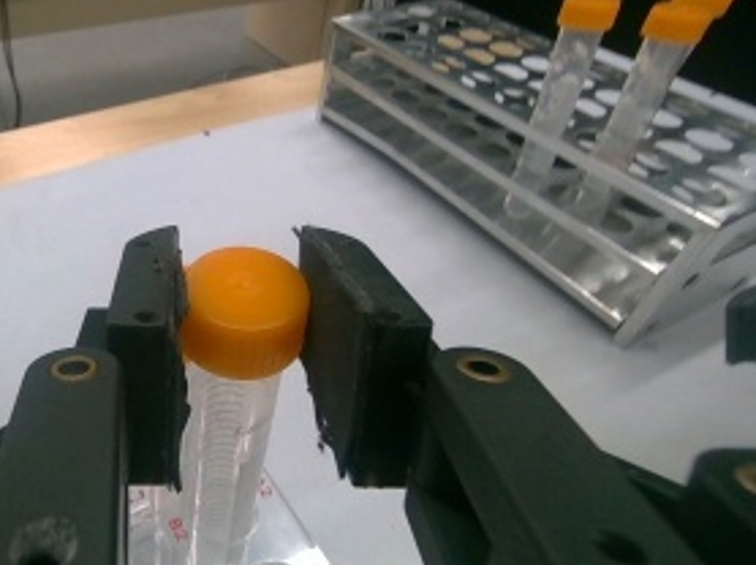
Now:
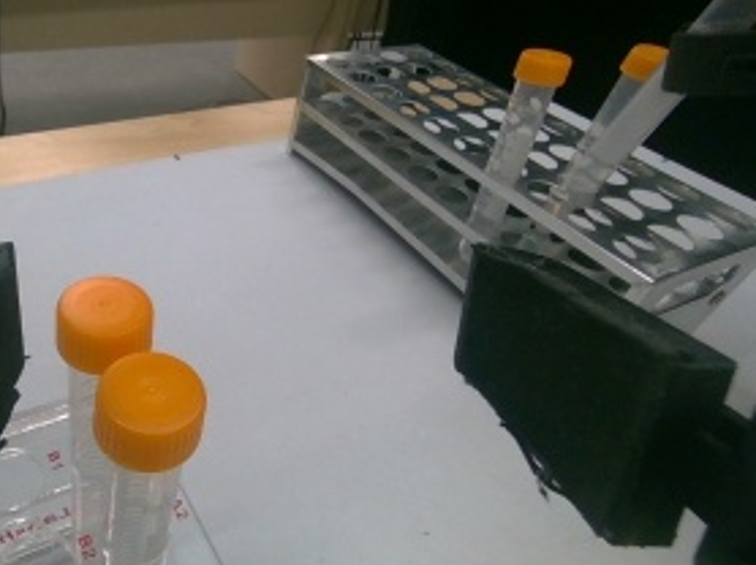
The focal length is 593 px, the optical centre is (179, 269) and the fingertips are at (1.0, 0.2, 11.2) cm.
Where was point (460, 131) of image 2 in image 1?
[499, 84]
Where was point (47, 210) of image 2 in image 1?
[85, 197]
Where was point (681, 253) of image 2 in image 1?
[745, 194]
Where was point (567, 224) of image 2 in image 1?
[620, 171]
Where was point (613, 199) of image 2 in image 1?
[668, 143]
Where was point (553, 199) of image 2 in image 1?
[603, 148]
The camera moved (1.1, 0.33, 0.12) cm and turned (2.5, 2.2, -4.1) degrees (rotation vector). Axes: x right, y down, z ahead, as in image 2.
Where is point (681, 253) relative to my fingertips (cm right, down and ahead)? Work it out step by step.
Same point in image 1: (745, 194)
Lens distortion: small
Corrected for the turn = (745, 194) rotated by (-2.5, -2.2, 4.1) degrees = (704, 261)
Shift in x = 704 - 681 = 23 px
Pixels from centre = 704 - 179 = 525 px
Depth = (focal length * move right - pixels from centre * move ahead) / shift = (593 * 1.1 - 525 * 0.12) / 23 = (652.3 - 63) / 23 = 589.3 / 23 = 25.6 cm
Right of the camera ~ 21.9 cm
Down from the camera ~ -0.7 cm
From the fingertips = (right, down, depth) - fingertips = (21.9, -0.7, 25.6) - (1.0, 0.2, 11.2) = (20.9, -0.9, 14.4) cm
Would the fingertips close on that exact spot? no
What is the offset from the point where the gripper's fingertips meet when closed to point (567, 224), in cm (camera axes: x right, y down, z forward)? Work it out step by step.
Same point in image 1: (620, 171)
Lens distortion: small, but the shift is too small to rely on once the turn is undone
Depth ~ 25.8 cm
Right of the camera = (x - centre x) * depth / focal length = (567 - 179) * 25.8 / 593 = 16.9 cm
Down from the camera = (y - centre y) * depth / focal length = (224 - 269) * 25.8 / 593 = -2.0 cm
From the fingertips = (right, down, depth) - fingertips = (16.9, -2.0, 25.8) - (1.0, 0.2, 11.2) = (15.9, -2.2, 14.6) cm
Would the fingertips close on that exact spot? no
